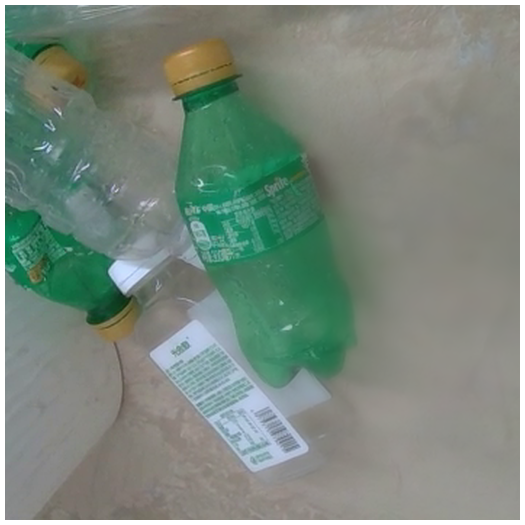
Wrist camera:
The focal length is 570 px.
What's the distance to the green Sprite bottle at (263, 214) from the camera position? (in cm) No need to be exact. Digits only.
24
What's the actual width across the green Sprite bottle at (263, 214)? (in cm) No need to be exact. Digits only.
6
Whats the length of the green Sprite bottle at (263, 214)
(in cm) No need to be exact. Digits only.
15
